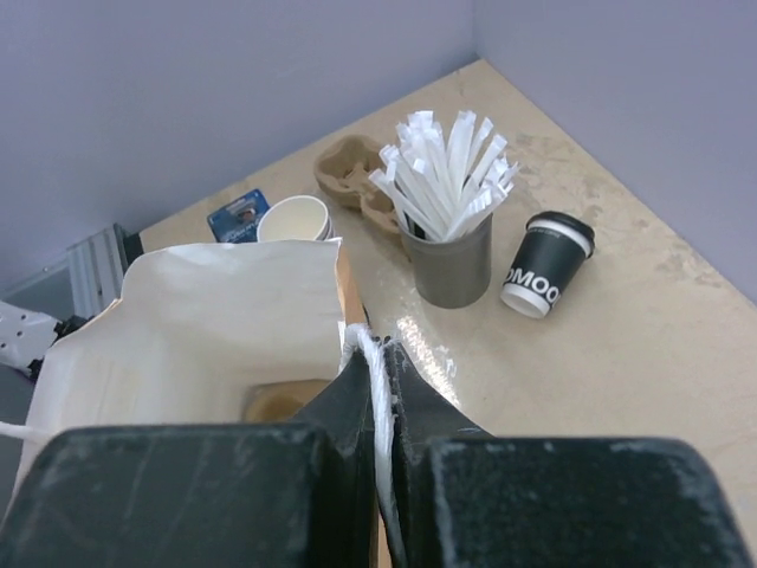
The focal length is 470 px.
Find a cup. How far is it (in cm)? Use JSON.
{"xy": [558, 241], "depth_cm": 55.8}
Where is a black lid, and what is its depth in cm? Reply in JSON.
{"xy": [565, 219], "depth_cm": 56.3}
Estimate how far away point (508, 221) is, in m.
0.680
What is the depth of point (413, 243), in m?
0.518
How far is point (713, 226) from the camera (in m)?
0.562
